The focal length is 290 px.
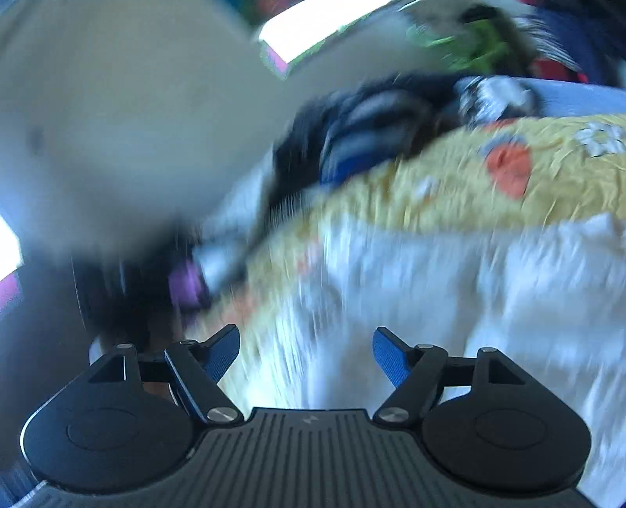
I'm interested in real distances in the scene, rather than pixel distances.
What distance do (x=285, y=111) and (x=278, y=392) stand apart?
1.854 metres

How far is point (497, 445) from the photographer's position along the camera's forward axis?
0.040 metres

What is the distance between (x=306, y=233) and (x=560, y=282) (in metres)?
0.547

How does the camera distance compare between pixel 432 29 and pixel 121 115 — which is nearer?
pixel 432 29

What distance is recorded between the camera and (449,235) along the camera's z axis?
34.5 centimetres

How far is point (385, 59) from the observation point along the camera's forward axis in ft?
5.469

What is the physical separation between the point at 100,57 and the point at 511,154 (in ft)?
7.897

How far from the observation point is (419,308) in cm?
30.0

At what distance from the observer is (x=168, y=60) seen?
1429 mm

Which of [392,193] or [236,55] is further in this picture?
[236,55]

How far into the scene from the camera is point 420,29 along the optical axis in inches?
51.21

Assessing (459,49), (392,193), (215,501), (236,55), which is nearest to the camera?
(215,501)

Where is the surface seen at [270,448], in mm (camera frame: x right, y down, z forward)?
(-7, 36, 47)

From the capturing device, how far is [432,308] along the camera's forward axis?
0.288 metres

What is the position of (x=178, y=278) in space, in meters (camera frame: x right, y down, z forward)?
(-0.485, 0.057, 1.000)

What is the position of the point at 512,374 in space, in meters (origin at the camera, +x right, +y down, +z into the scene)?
(0.060, 0.033, 0.066)

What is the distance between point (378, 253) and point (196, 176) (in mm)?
1828

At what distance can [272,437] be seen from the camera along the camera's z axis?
50mm

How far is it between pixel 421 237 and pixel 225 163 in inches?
70.43

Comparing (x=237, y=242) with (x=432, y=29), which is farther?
(x=432, y=29)

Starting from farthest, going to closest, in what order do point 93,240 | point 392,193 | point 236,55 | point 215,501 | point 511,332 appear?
point 93,240
point 236,55
point 392,193
point 511,332
point 215,501

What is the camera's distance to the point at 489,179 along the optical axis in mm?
363

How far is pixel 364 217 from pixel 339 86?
1.676 m
